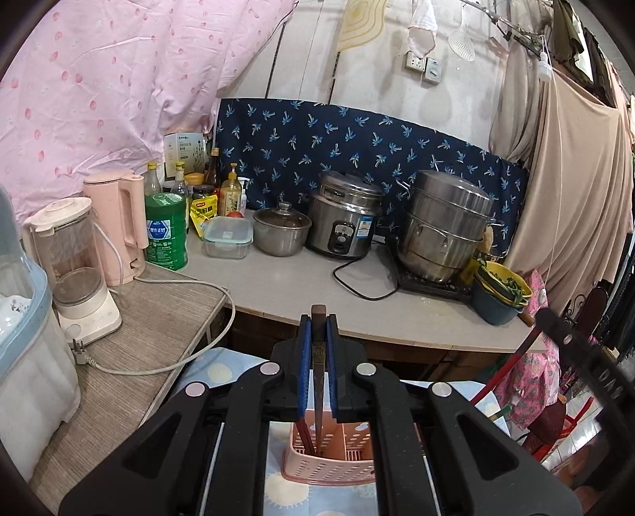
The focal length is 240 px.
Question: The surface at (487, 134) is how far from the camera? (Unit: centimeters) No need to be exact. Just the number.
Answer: 88

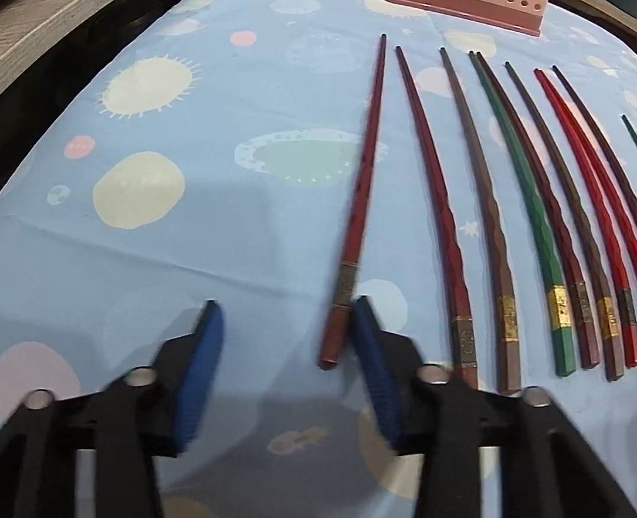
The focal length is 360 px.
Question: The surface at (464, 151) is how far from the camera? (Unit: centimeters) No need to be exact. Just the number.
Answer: 18

